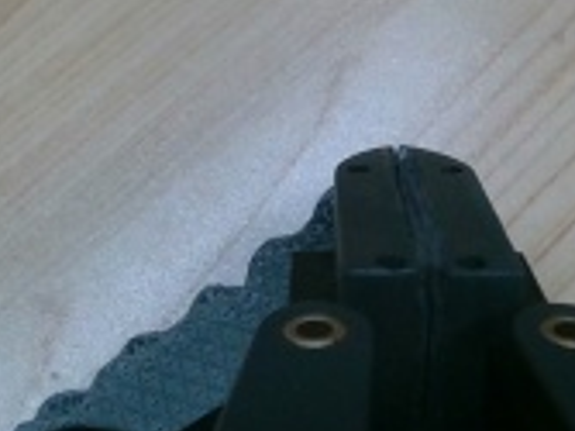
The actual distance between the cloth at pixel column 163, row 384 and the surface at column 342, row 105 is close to 6.4 cm.
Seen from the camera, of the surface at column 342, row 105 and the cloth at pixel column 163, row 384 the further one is the surface at column 342, row 105.
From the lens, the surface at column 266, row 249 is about 12.0 cm away.
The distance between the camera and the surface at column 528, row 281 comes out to 8.2 cm.
